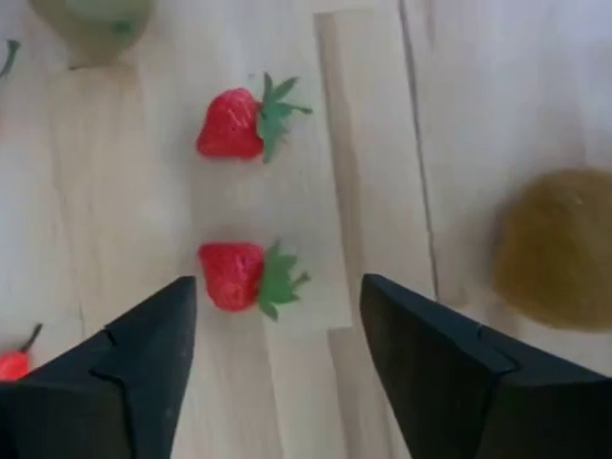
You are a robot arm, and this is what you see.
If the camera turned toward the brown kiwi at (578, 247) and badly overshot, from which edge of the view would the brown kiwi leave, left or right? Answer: Left
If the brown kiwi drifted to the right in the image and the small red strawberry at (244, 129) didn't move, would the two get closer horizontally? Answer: No
